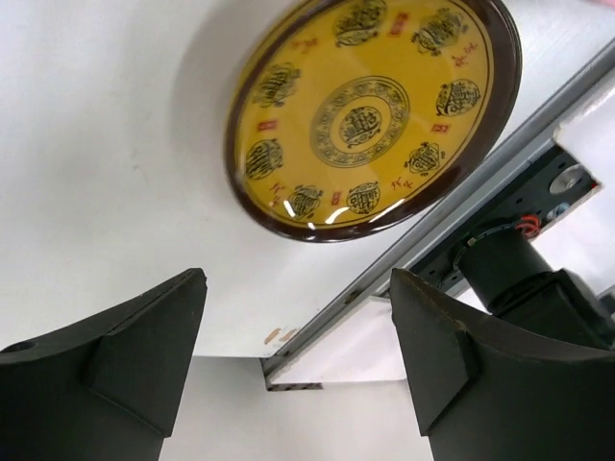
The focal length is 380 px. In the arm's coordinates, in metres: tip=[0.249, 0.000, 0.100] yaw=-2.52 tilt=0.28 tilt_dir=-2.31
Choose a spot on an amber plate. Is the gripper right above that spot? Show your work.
Amber plate: at (370, 115)
Going straight down, the gripper lands at: (260, 166)
Gap right in the image ≈ 0.063 m
Gap up in the image ≈ 0.015 m
Image right, in the arm's axes = (cos(yaw), sin(yaw)) = (cos(-2.52), sin(-2.52)) = (-0.813, -0.582)
Image up, in the arm's axes = (-sin(yaw), cos(yaw)) = (0.582, -0.813)
Move = gap right · image right + gap up · image up = 0.063 · (-0.813, -0.582) + 0.015 · (0.582, -0.813) = (-0.042, -0.049) m
Target = tip + move = (0.249, 0.000) + (-0.042, -0.049) = (0.207, -0.049) m
Length of the move = √((-0.042)² + (-0.049)²) = 0.065 m
Lined up (within 0.02 m)? 0.065 ≥ 0.02, so no
